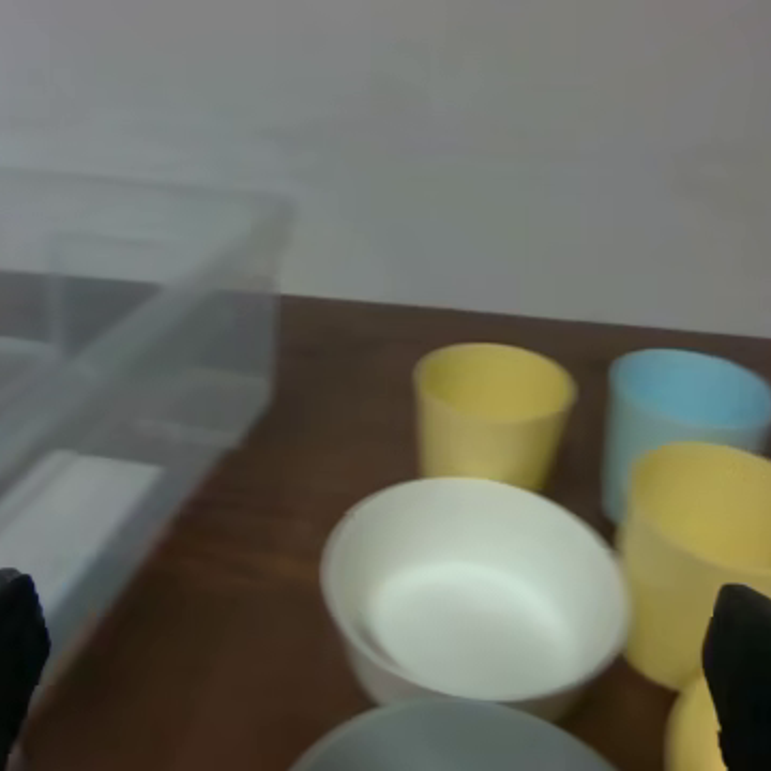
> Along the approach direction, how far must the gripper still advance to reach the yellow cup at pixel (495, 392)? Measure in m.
0.271
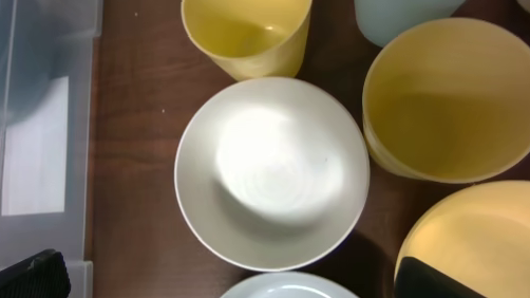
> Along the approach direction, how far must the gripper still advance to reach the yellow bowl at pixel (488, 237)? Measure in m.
0.099
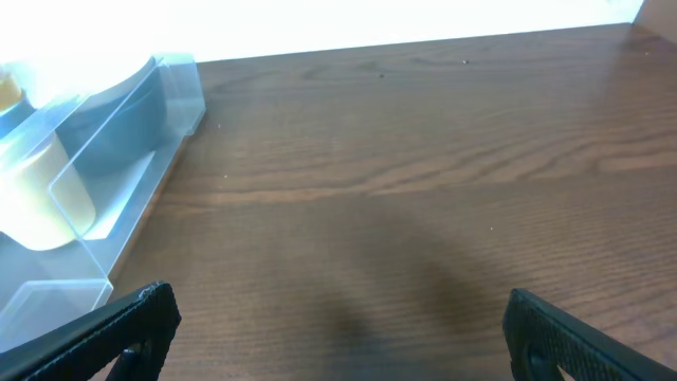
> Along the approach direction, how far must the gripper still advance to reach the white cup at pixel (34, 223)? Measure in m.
0.152
